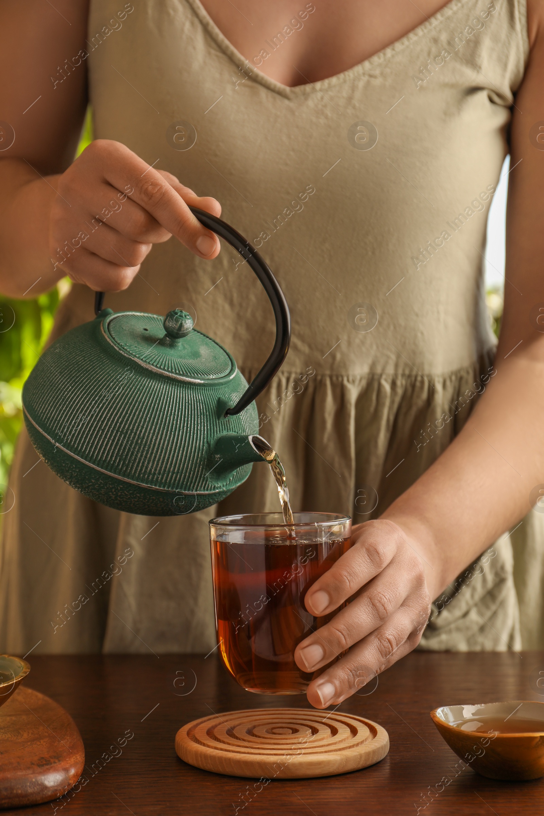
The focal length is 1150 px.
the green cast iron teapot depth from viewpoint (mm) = 662
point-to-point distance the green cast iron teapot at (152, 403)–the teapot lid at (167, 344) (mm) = 44
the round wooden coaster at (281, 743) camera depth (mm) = 634
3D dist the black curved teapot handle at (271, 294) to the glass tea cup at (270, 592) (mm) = 169
